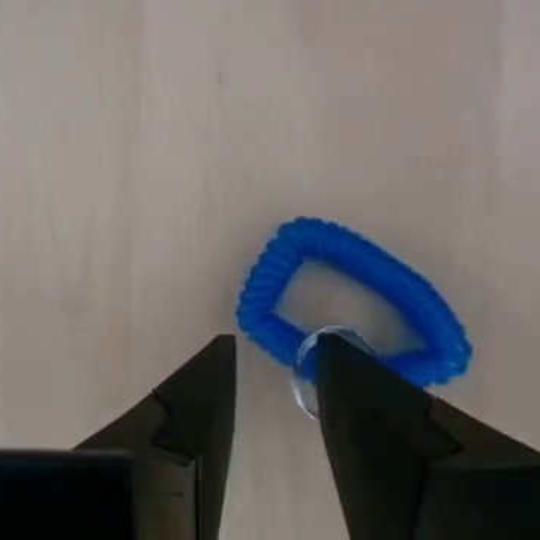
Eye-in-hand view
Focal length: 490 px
measured fingertip distance to the bright blue spring keychain - 3.4 cm
